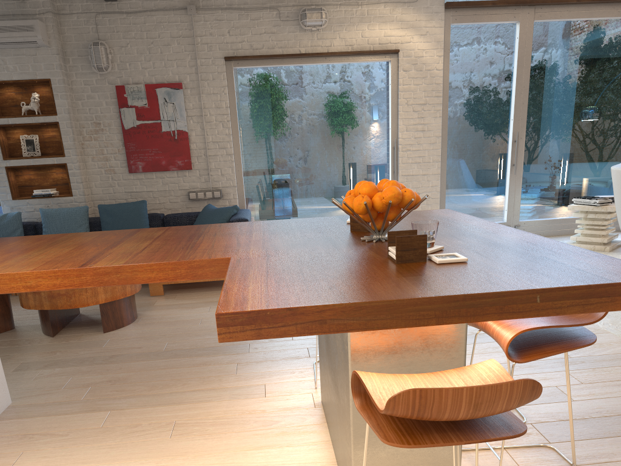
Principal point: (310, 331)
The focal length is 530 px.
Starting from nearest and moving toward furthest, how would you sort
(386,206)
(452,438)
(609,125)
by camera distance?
(452,438) → (386,206) → (609,125)

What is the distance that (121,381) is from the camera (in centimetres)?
318

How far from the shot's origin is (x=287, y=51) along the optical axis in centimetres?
606

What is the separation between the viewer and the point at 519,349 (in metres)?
1.79

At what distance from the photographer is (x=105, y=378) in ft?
10.6

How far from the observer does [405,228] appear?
2270 mm

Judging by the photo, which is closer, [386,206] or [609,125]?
[386,206]

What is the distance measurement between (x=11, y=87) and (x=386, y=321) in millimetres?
6444

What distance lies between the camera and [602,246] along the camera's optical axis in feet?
19.7

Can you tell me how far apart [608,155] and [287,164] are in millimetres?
4180

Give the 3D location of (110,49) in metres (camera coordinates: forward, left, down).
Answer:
(5.88, 2.22, -3.14)

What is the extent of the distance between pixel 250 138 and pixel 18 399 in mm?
4451

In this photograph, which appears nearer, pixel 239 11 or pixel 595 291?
pixel 595 291

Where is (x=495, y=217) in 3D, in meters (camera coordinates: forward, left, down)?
(7.00, -2.44, -1.51)

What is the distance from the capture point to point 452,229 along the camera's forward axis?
7.17 ft

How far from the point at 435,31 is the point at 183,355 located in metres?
5.02

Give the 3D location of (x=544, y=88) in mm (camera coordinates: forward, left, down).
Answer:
(6537, -2898, -2999)

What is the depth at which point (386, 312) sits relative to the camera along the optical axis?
48.6 inches

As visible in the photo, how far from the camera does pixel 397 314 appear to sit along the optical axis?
1.24 meters

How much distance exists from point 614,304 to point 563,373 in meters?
1.84

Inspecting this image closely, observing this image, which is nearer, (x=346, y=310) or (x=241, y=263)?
(x=346, y=310)

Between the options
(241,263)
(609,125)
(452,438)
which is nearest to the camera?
(452,438)

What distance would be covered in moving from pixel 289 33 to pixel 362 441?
5695 mm
